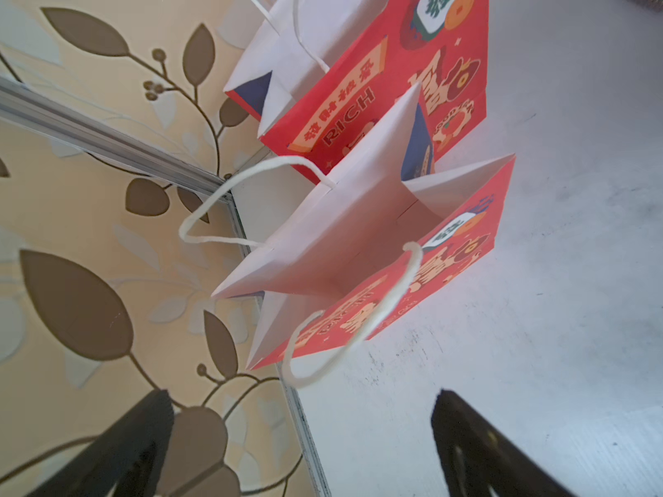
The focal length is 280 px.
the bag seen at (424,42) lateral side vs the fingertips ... right
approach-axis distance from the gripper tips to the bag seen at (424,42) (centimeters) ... 22
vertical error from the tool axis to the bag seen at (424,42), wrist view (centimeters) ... up: 13
